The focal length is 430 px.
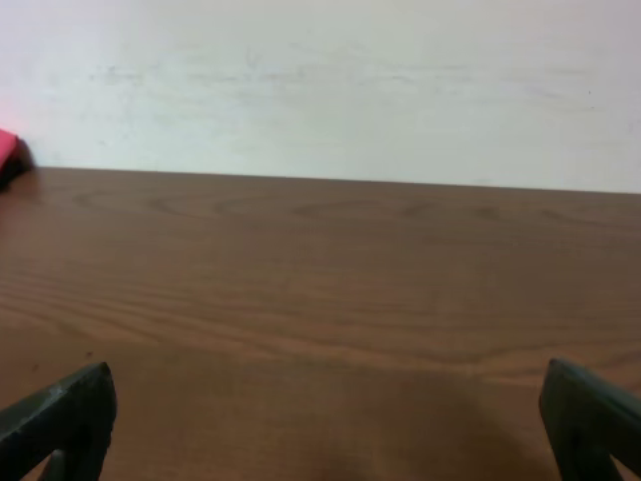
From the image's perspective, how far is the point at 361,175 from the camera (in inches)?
24.42

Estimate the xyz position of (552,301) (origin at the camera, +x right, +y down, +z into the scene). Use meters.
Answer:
(0.207, 0.054, 0.383)

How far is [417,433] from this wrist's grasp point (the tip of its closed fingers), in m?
0.209

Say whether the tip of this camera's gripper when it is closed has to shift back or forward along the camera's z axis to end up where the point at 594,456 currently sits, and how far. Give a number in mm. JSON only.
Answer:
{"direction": "back", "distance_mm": 17}

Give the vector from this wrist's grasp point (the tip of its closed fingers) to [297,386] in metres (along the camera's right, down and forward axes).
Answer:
(-0.017, 0.070, 0.215)

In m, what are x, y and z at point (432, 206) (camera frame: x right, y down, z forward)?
(0.141, -0.043, 0.548)

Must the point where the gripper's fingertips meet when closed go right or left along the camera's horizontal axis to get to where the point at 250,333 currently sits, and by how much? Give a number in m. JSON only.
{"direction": "left", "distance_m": 0.058}

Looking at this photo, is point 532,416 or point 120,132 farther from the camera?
point 120,132

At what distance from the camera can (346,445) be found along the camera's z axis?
270 millimetres

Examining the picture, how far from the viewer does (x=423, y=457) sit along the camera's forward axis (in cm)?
26.1

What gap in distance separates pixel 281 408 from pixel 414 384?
0.096 m

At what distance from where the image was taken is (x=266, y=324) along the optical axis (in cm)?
36.9

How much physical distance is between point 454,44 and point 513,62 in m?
0.073

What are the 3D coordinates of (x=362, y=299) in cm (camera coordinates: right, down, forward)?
(3.8, 5.4, 39.2)

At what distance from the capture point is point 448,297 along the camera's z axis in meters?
0.393

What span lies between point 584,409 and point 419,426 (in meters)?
0.221

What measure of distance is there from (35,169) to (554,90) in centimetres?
76.9

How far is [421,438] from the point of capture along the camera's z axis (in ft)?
0.892

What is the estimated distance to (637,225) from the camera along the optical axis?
0.494 meters

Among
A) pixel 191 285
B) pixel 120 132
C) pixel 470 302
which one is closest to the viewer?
pixel 470 302

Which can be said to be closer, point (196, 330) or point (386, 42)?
point (196, 330)

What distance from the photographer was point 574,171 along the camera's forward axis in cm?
56.3

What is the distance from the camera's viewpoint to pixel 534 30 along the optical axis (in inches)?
19.38

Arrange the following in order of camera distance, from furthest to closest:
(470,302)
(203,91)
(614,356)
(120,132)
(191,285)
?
(120,132) → (203,91) → (191,285) → (470,302) → (614,356)

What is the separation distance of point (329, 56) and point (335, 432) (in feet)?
1.466

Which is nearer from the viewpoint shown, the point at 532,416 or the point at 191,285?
the point at 532,416

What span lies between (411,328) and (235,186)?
357 millimetres
